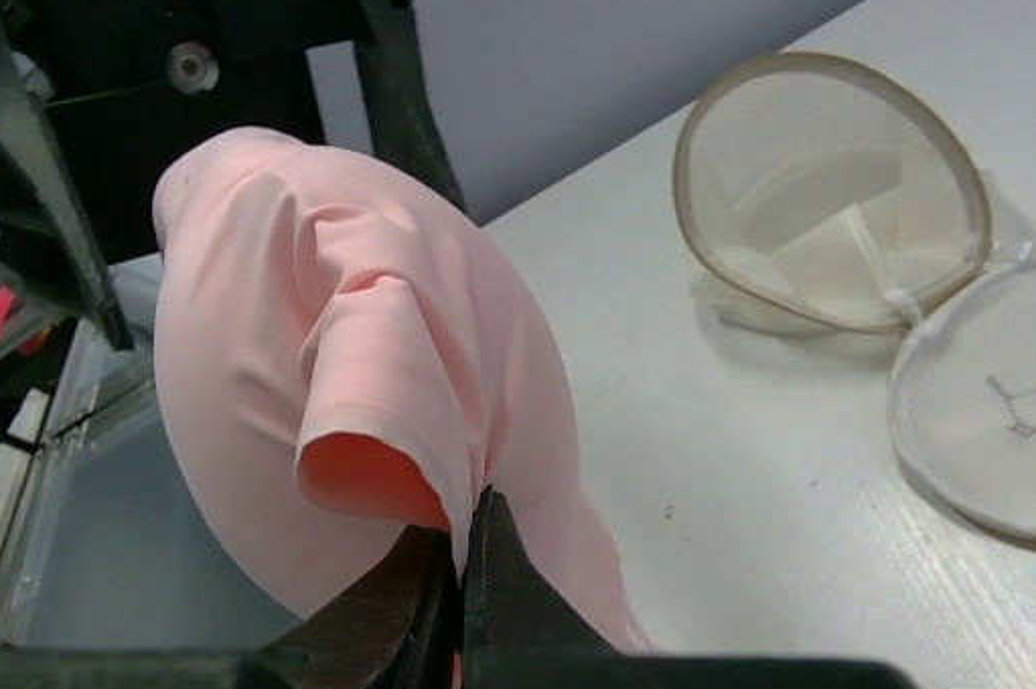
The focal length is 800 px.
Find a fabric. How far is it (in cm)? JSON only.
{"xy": [361, 371], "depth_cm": 12.6}
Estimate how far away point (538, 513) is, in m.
0.167
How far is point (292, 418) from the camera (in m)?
0.145
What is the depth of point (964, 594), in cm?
36.7
